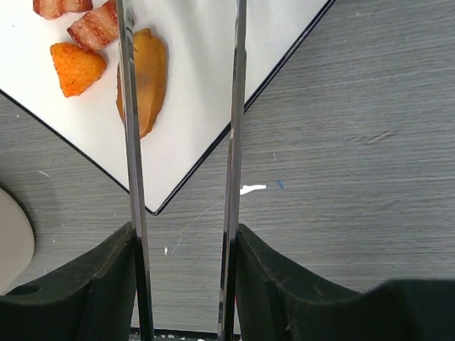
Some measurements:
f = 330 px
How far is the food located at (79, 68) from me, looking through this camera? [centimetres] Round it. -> Around 21 centimetres.
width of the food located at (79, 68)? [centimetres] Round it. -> I'd put it at 3 centimetres.
